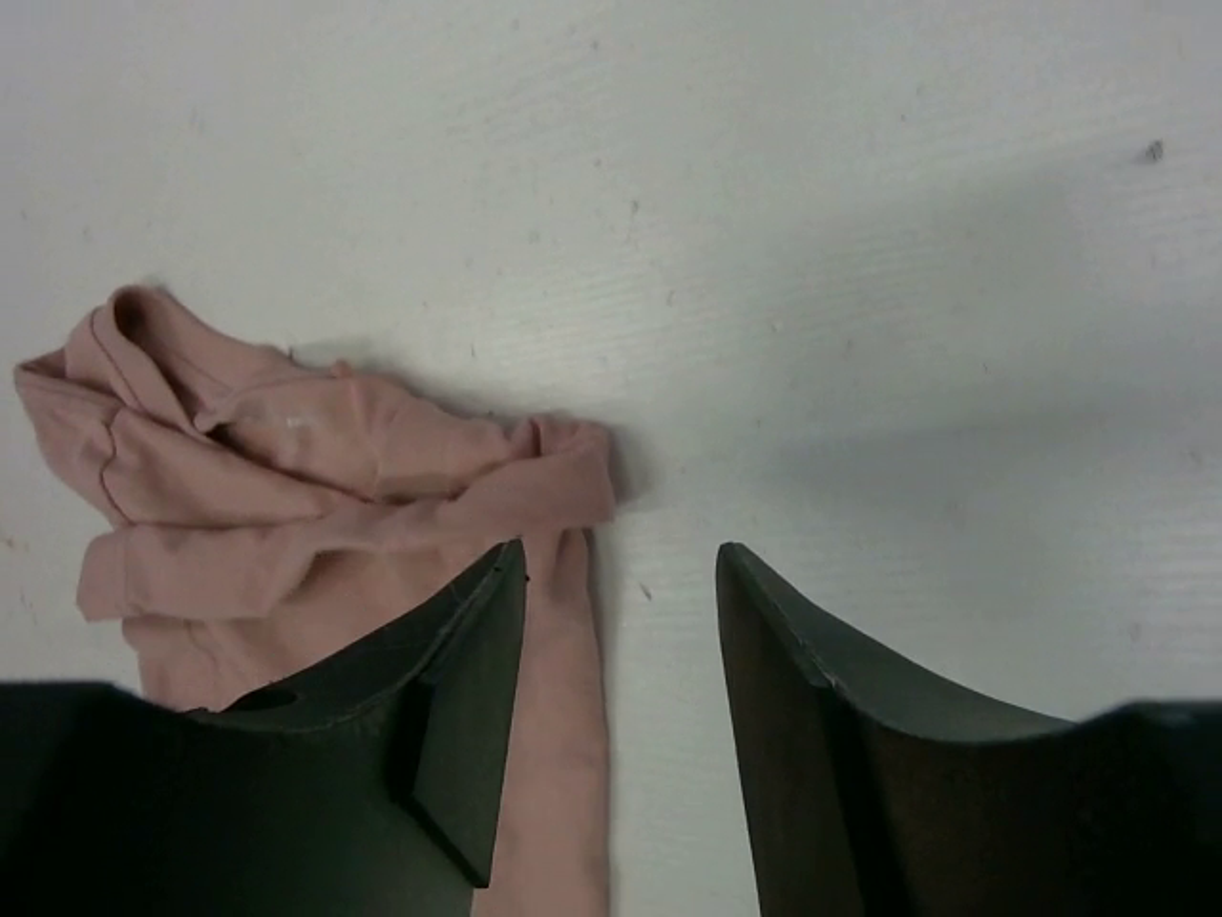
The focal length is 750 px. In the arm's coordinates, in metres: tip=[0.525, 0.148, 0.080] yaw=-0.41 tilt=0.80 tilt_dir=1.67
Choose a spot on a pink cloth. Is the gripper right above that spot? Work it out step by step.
Pink cloth: at (291, 505)
Going straight down, the gripper lands at: (728, 492)
Error right in the picture: about -0.156 m
Error up in the picture: about -0.019 m
Picture right, in the arm's axes = (cos(yaw), sin(yaw)) = (cos(-0.41), sin(-0.41)) = (0.917, -0.399)
Picture up, in the arm's axes = (-sin(yaw), cos(yaw)) = (0.399, 0.917)
Move = error right * picture right + error up * picture up = -0.156 * (0.917, -0.399) + (-0.019) * (0.399, 0.917) = (-0.151, 0.045) m
Goal = tip + move = (0.525, 0.148) + (-0.151, 0.045) = (0.374, 0.193) m
Length of the move = sqrt((-0.151)^2 + 0.045^2) = 0.158 m
Lined up (within 0.02 m)? 0.158 >= 0.02, so no
